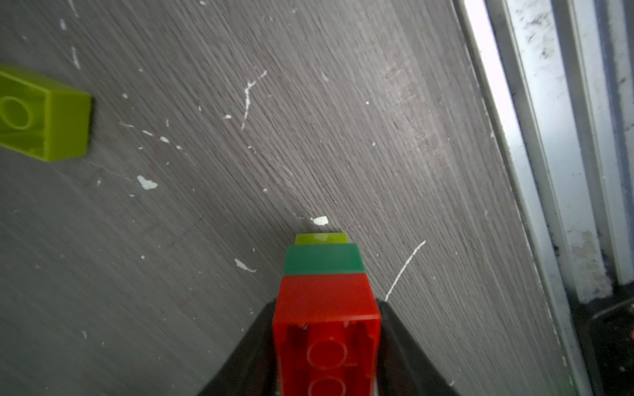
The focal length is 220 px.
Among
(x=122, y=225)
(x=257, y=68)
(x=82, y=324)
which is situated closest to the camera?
(x=257, y=68)

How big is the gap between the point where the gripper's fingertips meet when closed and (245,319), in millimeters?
96

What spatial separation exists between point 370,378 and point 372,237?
0.275ft

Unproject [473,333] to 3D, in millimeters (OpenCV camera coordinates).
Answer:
(121, 107, 177)

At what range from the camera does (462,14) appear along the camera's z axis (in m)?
0.11

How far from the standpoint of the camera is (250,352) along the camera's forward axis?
0.225 feet

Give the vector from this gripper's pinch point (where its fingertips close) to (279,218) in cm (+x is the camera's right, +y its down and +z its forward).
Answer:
(-2.8, -3.4, 4.6)

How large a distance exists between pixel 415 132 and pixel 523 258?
4.81 inches

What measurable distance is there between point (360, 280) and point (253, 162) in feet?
0.29

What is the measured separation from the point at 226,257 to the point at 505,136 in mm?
189

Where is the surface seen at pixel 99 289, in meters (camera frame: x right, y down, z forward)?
(-0.153, 0.063, 0.152)

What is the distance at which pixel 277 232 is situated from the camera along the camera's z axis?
144 mm

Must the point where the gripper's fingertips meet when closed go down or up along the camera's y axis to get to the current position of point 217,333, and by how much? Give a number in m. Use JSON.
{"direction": "down", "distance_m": 0.050}

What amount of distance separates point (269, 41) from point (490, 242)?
183mm

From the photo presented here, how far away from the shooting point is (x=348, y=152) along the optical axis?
13.1 cm

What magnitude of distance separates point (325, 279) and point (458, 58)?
0.419 ft

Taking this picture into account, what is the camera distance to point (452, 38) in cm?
11.7

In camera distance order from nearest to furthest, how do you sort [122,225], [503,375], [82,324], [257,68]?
[257,68] → [122,225] → [82,324] → [503,375]

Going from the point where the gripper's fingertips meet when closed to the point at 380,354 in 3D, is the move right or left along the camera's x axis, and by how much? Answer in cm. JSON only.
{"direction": "right", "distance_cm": 1.8}

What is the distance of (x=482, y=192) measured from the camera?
0.469 feet

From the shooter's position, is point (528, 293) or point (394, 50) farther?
point (528, 293)

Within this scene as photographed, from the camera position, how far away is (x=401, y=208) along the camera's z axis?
0.14 metres

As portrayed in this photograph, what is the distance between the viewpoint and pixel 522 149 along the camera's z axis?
0.442ft

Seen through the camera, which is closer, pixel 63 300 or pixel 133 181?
pixel 133 181

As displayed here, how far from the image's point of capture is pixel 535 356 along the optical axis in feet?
0.62

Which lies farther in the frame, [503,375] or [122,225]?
[503,375]

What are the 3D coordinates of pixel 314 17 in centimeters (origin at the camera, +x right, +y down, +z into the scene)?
(-0.4, -8.2, 11.2)
